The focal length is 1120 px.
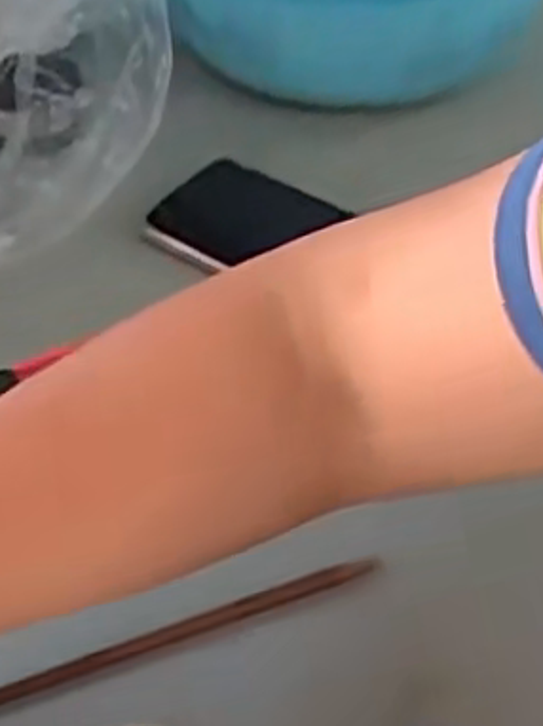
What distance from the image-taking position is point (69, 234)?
0.588m

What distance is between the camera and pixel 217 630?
1.461 feet

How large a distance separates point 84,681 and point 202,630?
0.170 ft

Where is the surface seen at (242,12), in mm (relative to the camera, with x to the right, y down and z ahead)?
(-18, -188, 635)

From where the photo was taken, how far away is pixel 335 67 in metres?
0.677

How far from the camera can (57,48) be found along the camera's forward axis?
606 mm

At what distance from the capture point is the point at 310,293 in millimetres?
364

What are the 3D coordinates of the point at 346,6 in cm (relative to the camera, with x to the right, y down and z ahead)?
(3.9, -19.0, 63.8)

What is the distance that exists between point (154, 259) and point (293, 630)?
0.248m

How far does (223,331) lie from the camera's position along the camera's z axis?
36.1cm

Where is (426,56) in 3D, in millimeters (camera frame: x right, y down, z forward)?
(87, -173, 676)

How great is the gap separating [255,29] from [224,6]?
0.024 metres

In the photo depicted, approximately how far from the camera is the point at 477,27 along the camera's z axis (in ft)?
2.181

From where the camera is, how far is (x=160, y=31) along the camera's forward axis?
56.6 cm

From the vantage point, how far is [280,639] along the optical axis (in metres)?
0.448
